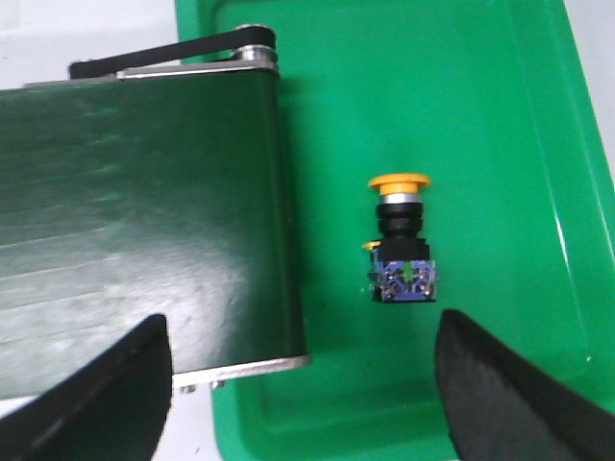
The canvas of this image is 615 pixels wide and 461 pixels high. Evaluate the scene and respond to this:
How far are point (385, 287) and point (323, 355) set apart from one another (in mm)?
60

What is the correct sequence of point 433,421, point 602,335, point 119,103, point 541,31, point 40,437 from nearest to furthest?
point 40,437, point 119,103, point 433,421, point 602,335, point 541,31

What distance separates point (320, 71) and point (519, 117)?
0.15 m

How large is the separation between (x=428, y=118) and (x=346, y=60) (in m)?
0.07

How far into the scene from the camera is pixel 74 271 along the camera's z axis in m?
0.23

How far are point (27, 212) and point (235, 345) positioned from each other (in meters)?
0.12

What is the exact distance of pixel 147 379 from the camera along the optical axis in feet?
0.30

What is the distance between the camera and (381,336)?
0.30m

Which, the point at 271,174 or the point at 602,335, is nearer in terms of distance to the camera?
the point at 271,174

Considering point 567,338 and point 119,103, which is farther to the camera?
point 567,338

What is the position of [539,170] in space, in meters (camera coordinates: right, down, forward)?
(0.167, -0.035, 0.339)

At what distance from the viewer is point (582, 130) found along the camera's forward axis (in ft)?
1.05

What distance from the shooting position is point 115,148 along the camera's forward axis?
0.791 feet

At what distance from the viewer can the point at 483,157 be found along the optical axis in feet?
1.10

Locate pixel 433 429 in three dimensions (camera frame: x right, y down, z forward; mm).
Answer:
(74, 120, 272)

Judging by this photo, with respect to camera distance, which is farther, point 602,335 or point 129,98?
point 602,335

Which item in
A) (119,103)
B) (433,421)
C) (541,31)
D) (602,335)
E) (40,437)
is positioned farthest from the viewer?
(541,31)

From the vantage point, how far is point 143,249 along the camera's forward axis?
233 millimetres

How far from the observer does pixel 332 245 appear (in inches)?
12.27

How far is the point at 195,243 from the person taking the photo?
23.6 cm

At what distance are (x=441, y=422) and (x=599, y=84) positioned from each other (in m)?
0.27

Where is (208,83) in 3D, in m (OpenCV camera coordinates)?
(-0.051, -0.073, 0.253)

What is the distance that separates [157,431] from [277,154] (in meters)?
0.18
